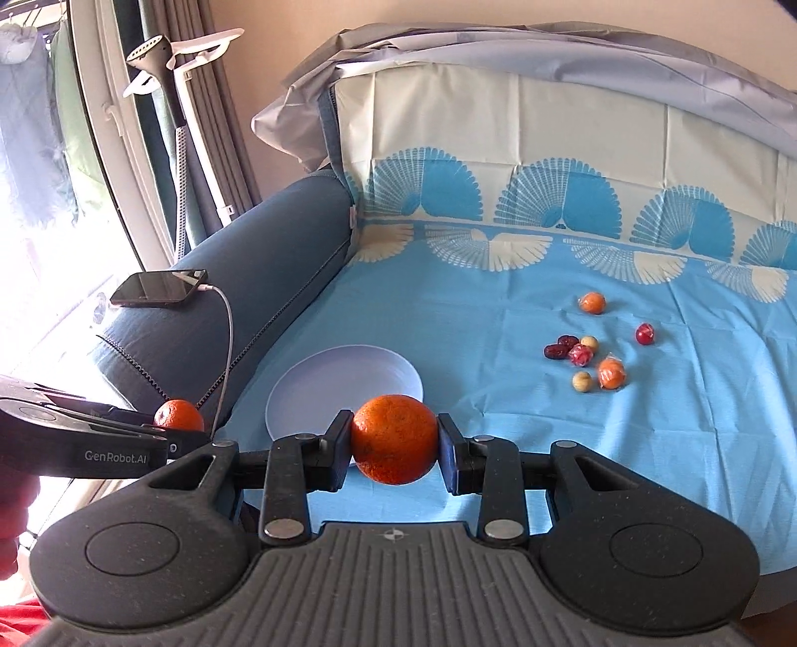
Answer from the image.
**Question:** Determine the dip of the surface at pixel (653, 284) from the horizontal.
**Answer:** Around 0°

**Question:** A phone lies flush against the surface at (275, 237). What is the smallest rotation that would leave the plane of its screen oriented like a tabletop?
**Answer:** Around 45°

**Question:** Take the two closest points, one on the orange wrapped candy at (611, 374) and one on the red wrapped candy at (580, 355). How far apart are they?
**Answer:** Around 23 millimeters

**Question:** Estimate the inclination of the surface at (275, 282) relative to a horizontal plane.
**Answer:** Around 79°

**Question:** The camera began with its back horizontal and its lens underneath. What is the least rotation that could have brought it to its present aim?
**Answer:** Around 52°

